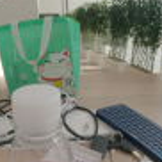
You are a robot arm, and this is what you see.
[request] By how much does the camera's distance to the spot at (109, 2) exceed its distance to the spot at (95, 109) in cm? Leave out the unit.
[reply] 275.4
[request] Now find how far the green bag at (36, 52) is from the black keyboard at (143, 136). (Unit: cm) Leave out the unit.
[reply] 36.9
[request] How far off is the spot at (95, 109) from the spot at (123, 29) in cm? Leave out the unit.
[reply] 287.4
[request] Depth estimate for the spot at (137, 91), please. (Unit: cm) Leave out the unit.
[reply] 64.5
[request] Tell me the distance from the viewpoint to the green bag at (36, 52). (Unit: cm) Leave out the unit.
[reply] 45.0
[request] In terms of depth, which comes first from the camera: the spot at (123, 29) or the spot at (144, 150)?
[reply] spot at (144, 150)
